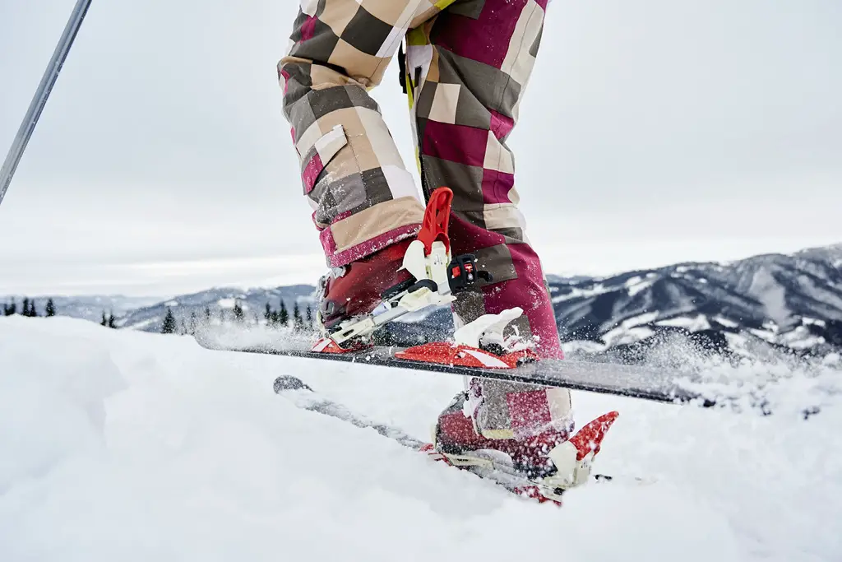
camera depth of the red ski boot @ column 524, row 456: 52.0 in
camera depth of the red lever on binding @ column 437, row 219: 48.1 in
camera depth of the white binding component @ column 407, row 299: 49.8 in
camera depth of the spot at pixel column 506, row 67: 57.7 in
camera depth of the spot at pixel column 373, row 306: 52.8 in
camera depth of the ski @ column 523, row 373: 45.3 in
